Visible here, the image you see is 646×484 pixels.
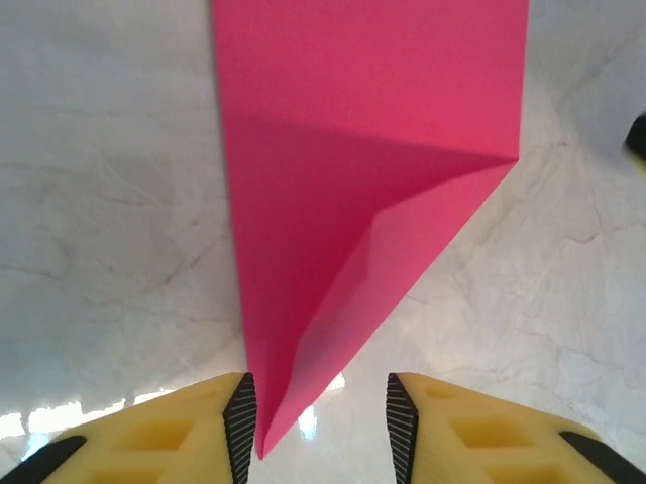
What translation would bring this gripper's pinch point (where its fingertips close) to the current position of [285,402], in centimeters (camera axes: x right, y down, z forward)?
(-1.2, 1.9, 4.2)

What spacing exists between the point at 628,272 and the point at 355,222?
7.33 inches

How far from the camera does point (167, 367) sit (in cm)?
11.7

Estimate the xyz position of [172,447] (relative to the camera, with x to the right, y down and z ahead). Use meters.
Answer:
(-0.026, 0.037, 0.071)

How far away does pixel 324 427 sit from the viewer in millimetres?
144

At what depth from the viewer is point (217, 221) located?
0.119 m

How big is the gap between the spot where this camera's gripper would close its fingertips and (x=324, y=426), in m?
0.060

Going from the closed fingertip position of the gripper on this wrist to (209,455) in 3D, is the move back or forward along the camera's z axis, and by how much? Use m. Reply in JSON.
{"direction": "back", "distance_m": 0.033}

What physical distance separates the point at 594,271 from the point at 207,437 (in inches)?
8.67

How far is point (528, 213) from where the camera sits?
0.180 m

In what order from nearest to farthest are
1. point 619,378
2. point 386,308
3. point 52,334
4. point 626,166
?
point 52,334
point 386,308
point 626,166
point 619,378

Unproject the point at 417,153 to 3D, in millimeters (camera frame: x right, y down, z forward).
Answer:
(37, -33, 147)

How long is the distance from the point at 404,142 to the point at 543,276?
105 mm

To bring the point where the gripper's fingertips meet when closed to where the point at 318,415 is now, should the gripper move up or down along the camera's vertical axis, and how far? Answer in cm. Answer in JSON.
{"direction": "down", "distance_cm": 2.7}

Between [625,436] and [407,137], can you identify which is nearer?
[407,137]

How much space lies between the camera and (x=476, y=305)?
0.172 m

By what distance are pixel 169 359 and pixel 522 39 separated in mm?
183

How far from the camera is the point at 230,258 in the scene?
0.122 meters

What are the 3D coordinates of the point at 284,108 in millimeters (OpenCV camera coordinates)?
(-10, -42, 123)

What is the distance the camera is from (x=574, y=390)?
213mm

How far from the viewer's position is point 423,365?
162 mm

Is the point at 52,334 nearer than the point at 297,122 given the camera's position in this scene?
Yes

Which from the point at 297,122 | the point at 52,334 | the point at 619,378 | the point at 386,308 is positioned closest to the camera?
the point at 52,334

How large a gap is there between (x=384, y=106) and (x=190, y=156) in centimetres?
6.9

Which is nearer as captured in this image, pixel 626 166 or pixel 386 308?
pixel 386 308

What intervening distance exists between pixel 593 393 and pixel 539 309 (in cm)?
7.8

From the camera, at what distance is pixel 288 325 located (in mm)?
132
